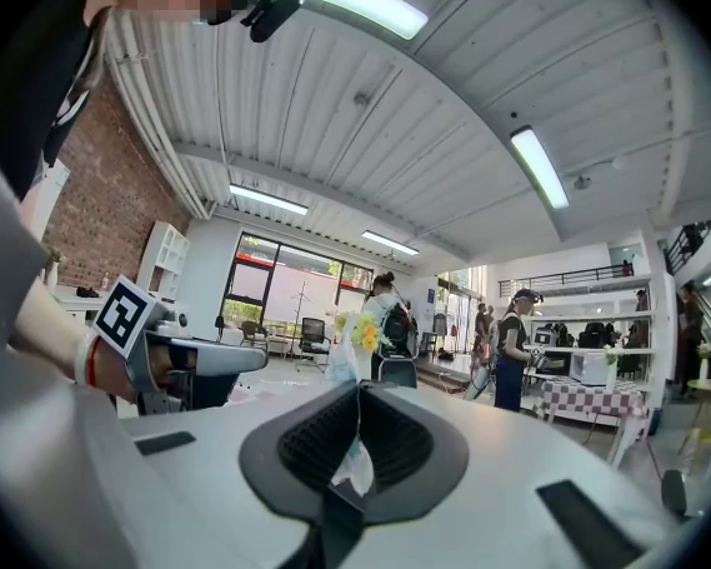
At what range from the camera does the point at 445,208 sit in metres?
2.60

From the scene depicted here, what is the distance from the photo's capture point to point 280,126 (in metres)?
1.63

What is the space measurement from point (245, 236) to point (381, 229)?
3.11 m

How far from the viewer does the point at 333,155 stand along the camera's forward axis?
2028 mm

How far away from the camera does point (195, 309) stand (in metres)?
3.25

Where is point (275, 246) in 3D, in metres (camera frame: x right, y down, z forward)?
(-1.909, -0.894, 4.240)

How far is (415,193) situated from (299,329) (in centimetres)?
369.8

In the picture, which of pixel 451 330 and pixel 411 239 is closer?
pixel 411 239

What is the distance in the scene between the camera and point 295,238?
424.2 cm

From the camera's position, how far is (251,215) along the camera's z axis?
376.5 centimetres

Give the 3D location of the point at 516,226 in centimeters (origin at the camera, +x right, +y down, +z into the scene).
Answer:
(268.6, -95.6, 247.8)

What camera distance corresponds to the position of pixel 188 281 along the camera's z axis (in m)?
3.20

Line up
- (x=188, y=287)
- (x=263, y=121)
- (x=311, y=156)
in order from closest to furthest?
(x=263, y=121) < (x=311, y=156) < (x=188, y=287)

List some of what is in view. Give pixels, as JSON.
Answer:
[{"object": "thin packet", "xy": [355, 463]}]

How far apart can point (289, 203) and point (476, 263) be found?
4.08 meters

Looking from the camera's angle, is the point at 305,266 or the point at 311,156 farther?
the point at 305,266

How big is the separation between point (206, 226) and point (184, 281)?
128.5 cm

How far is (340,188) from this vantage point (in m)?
2.65
